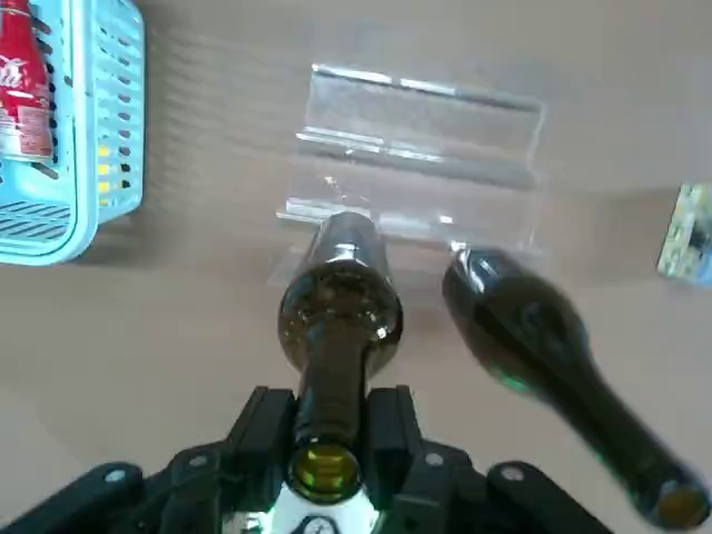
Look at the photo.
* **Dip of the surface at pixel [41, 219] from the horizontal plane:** 83 deg
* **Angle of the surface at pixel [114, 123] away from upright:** 7 deg
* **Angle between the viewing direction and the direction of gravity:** 14 deg
